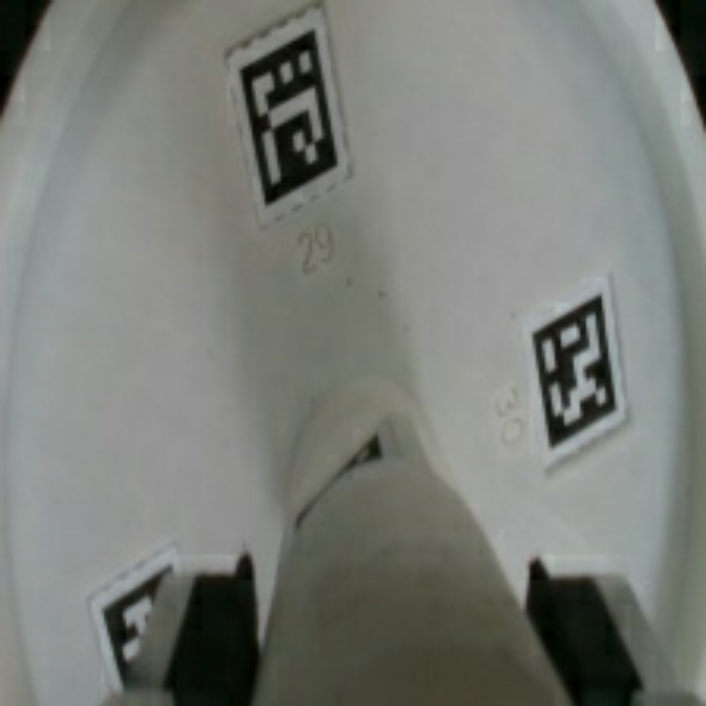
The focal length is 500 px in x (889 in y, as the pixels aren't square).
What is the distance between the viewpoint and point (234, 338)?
13.1 centimetres

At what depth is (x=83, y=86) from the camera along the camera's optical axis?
120 mm

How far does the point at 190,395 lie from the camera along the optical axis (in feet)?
0.430

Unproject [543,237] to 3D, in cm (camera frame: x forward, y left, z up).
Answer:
(13.6, -5.0, 1.7)

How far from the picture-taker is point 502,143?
0.132 meters

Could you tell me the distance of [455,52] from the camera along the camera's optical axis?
0.424ft

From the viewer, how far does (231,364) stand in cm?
13.2

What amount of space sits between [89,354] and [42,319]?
1.2cm

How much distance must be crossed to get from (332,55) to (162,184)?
0.047 metres

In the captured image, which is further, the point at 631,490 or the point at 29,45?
the point at 631,490

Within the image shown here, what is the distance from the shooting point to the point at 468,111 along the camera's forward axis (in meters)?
0.131

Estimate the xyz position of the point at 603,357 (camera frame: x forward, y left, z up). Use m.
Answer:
(0.140, -0.069, -0.002)

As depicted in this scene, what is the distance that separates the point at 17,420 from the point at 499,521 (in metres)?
0.129

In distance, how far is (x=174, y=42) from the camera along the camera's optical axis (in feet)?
0.404

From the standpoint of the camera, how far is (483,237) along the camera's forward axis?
13.5 centimetres

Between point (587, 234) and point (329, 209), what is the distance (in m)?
0.070

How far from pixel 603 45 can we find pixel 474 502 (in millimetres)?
75

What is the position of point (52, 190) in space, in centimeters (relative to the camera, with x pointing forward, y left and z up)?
(12.2, 7.5, 2.1)
